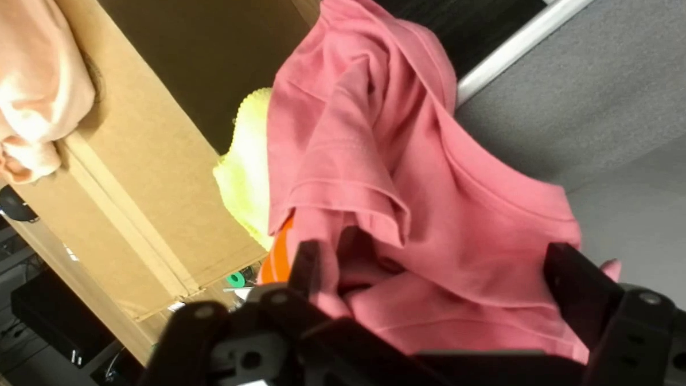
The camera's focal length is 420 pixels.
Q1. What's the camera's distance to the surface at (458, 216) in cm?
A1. 15.8

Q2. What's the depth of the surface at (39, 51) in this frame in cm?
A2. 35.5

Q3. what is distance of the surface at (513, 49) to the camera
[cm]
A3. 15.8

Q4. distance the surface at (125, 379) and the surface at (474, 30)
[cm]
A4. 259.2

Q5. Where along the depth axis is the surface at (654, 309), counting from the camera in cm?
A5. 10.7

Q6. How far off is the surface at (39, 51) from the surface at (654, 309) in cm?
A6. 43.8

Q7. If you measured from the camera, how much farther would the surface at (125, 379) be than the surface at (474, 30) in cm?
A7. 129.2

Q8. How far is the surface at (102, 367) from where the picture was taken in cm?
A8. 256.5

